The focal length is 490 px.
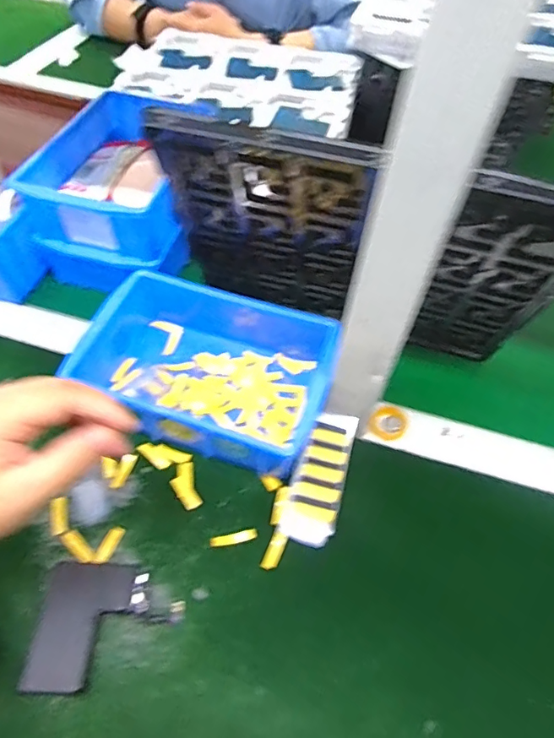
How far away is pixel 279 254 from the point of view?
0.420 metres

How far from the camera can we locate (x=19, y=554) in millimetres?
362

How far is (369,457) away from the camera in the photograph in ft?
1.331

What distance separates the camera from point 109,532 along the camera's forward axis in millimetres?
371

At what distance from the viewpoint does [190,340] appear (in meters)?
0.479

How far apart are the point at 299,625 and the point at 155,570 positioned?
0.109 m

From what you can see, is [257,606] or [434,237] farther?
[257,606]

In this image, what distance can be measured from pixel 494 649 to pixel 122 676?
24.9 cm

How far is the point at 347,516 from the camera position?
0.385 meters

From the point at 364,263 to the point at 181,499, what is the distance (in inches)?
9.12

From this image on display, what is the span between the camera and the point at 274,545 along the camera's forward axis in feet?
1.216

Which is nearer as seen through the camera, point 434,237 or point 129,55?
point 434,237

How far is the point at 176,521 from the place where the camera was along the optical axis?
1.251 feet

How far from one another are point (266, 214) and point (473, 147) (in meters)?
0.177

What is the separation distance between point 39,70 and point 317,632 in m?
0.931

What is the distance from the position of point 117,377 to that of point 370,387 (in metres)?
0.229

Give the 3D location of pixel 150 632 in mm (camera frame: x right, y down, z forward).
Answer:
(-85, 178, 333)

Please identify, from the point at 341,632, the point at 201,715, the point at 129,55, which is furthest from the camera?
the point at 129,55

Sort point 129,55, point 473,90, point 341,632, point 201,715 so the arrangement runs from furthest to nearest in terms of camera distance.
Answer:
point 129,55, point 341,632, point 201,715, point 473,90

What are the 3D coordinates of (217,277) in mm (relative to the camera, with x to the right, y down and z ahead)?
(-58, -89, 479)

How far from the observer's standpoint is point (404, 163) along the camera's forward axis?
237 millimetres

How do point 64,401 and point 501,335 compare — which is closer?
point 64,401

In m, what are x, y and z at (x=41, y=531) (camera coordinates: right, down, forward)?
(-0.177, 0.122, 0.370)
